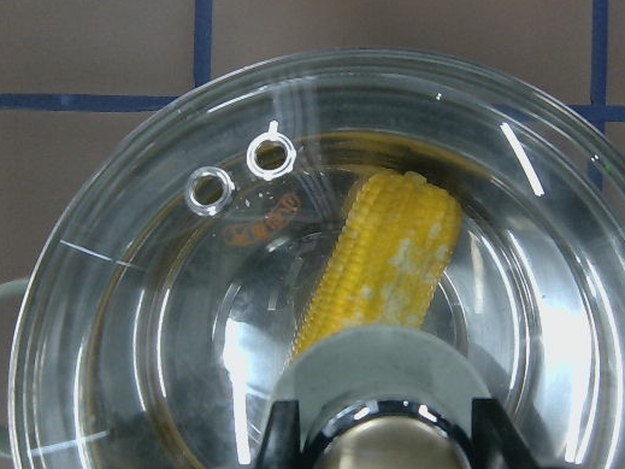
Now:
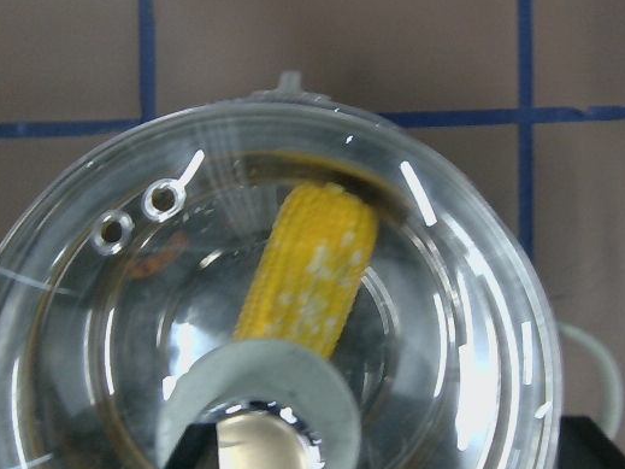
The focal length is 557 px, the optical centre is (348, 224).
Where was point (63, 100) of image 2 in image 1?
[112, 73]
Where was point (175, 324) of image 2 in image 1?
[230, 317]
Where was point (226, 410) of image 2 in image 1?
[354, 416]
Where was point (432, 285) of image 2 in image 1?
[507, 288]
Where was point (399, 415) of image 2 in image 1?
hidden
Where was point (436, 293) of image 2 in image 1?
[510, 296]
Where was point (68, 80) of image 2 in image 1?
[118, 51]
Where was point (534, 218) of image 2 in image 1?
hidden
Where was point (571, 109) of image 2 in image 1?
out of view
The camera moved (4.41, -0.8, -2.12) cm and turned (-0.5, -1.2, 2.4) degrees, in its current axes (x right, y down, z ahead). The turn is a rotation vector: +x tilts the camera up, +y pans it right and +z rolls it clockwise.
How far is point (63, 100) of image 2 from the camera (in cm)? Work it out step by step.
In image 1: (112, 73)
Lens distortion: small
With the camera's turn undone = (112, 73) rotated by (0.5, 1.2, -2.4) degrees = (119, 79)
Shift in x = 119 − 63 = 56 px
Pixels from centre = 119 − 348 = -229 px
Depth = (focal length × move right − pixels from centre × move ahead) ÷ shift = (557 × 4.41 − (-229) × (-2.12)) ÷ 56 = (2456.37 − 485.48) ÷ 56 = 1970.89 ÷ 56 = 35.2 cm
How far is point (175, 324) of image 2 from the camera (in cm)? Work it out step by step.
In image 1: (230, 317)
Lens distortion: small
With the camera's turn undone = (230, 317) rotated by (0.5, 1.2, -2.4) degrees = (246, 316)
Shift in x = 246 − 175 = 71 px
Pixels from centre = 246 − 348 = -102 px
Depth = (focal length × move right − pixels from centre × move ahead) ÷ shift = (557 × 4.41 − (-102) × (-2.12)) ÷ 71 = (2456.37 − 216.24) ÷ 71 = 2240.13 ÷ 71 = 31.6 cm
